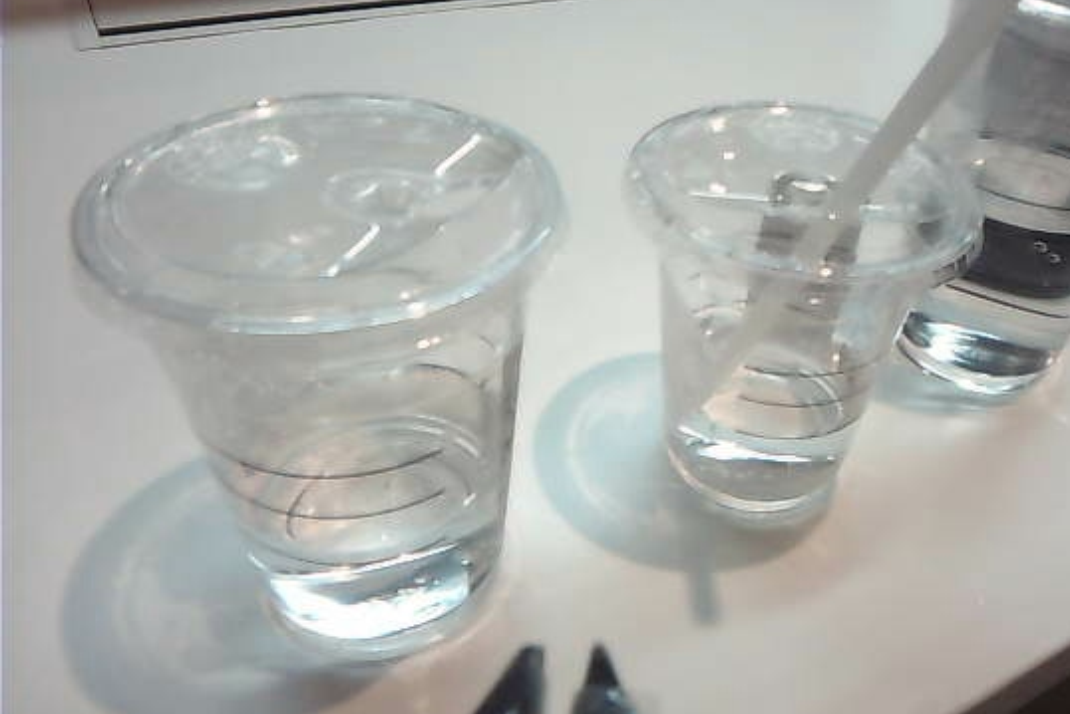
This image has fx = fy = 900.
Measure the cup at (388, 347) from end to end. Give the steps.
True size ≈ 12.8 cm
Edges: (254, 105), (500, 549)
Size in the image = √((500 − 254)² + (549 − 105)²) = 508 px
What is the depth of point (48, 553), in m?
0.259
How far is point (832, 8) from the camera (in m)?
0.705
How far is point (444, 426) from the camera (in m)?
0.196
